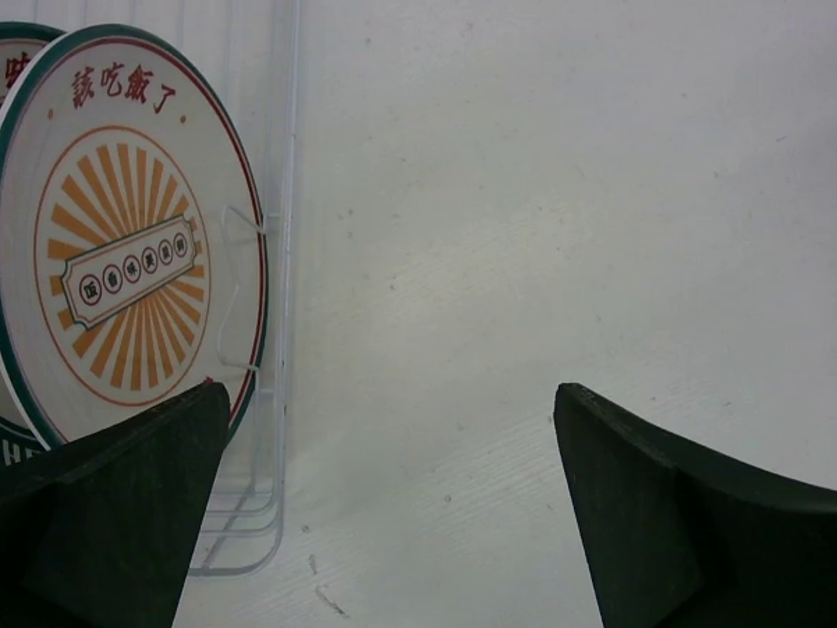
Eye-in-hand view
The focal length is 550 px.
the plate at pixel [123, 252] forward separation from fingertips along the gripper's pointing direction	8.9 cm
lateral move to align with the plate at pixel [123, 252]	Left: 11.5 cm
